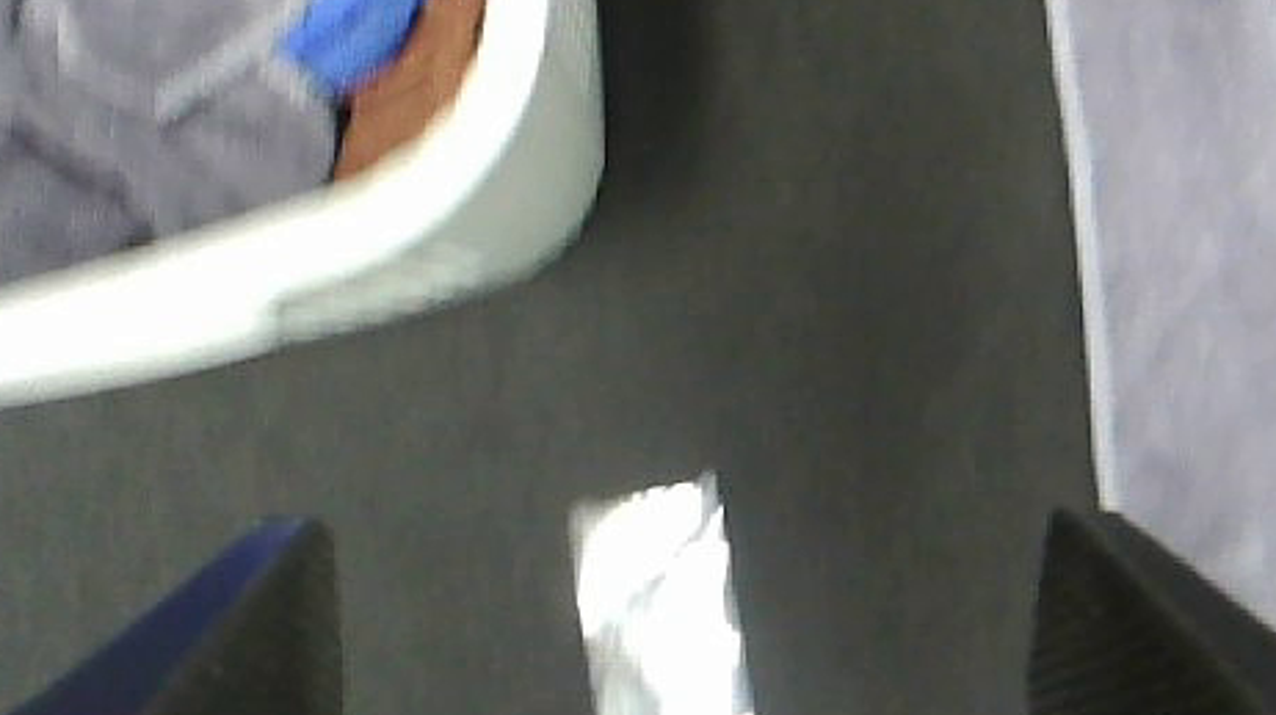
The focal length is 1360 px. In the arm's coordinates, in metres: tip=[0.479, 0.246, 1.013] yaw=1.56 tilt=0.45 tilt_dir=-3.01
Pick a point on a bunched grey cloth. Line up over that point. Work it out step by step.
Bunched grey cloth: at (53, 67)
Going straight down, the gripper lands at: (724, 446)
Offset right in the image ≈ -0.172 m
Offset up in the image ≈ 0.097 m
Image right, in the arm's axes = (cos(yaw), sin(yaw)) = (cos(1.56), sin(1.56)) = (0.011, 1.000)
Image up, in the arm's axes = (-sin(yaw), cos(yaw)) = (-1.000, 0.011)
Move = offset right × image right + offset up × image up = -0.172 × (0.011, 1.000) + 0.097 × (-1.000, 0.011) = (-0.099, -0.171) m
Goal = tip + move = (0.479, 0.246) + (-0.099, -0.171) = (0.380, 0.075) m
Length of the move = √((-0.099)² + (-0.171)²) = 0.198 m
Lined up before the move (within 0.02 m)? 0.198 ≥ 0.02, so no
